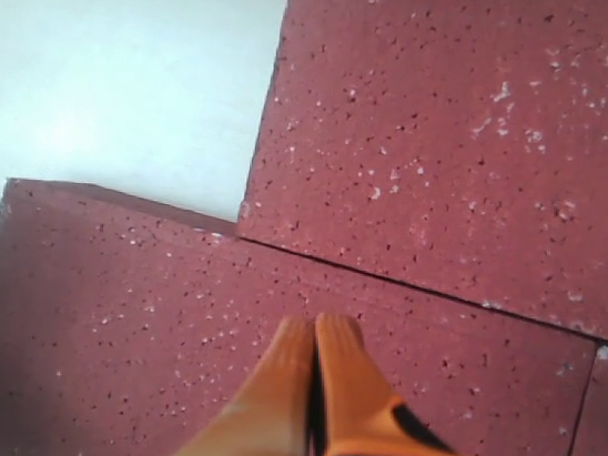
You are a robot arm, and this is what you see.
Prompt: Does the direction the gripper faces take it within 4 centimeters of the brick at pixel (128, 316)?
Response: no

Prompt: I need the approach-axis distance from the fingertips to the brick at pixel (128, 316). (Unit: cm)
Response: 8.9 centimeters

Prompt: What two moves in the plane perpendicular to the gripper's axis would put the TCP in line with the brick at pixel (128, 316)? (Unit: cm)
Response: 7.5 centimeters left, 4.4 centimeters down

